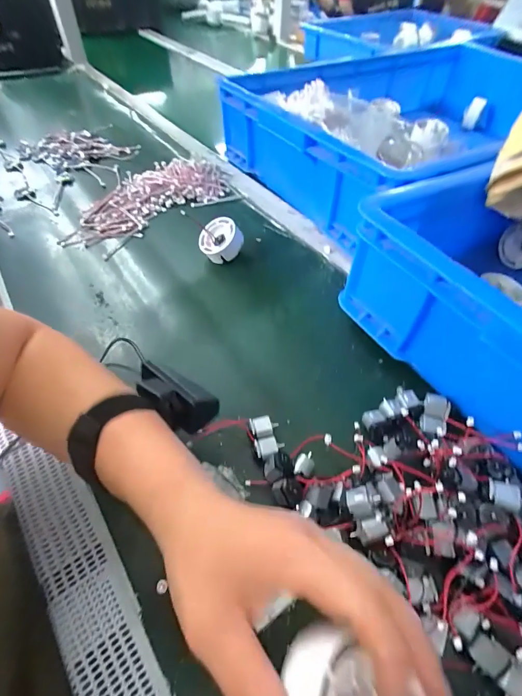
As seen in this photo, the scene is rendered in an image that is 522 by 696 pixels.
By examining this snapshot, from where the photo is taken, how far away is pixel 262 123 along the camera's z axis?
0.501 metres

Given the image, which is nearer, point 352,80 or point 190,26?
point 352,80

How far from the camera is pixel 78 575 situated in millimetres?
263

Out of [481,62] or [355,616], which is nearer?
[355,616]

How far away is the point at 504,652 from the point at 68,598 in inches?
11.65

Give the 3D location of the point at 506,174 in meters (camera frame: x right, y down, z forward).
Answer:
(0.228, -0.162, 0.327)

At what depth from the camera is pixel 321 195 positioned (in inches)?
20.54

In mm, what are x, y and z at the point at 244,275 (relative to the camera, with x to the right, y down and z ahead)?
(-23, -97, 468)

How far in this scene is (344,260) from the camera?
0.470 meters

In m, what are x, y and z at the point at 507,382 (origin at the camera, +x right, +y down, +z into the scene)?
(0.180, 0.025, 0.256)

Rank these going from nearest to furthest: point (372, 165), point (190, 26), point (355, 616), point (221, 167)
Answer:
1. point (355, 616)
2. point (372, 165)
3. point (221, 167)
4. point (190, 26)

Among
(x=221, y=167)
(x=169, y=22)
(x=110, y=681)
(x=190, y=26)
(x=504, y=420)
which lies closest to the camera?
(x=110, y=681)

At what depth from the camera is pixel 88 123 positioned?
0.818 meters

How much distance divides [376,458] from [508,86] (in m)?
0.953

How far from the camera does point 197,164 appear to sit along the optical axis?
1.989ft

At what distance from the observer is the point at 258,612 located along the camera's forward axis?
0.140 m

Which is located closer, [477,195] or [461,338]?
[461,338]

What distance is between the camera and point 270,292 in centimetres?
44.8

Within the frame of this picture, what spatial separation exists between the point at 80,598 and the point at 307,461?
0.196 meters

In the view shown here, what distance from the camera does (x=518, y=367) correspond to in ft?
0.792

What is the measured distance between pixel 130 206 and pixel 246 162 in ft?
0.730

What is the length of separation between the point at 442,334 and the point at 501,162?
18.9 centimetres

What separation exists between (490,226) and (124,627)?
1.783ft
